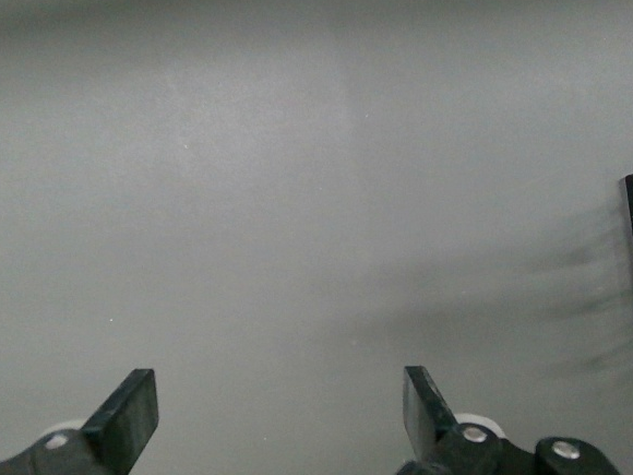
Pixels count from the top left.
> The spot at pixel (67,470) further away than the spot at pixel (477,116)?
no
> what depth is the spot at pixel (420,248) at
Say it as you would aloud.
fifty-five centimetres
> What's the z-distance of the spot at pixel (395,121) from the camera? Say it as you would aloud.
fifty-two centimetres
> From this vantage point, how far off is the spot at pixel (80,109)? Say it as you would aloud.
fifty-two centimetres
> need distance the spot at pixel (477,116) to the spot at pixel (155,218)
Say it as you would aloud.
forty-three centimetres
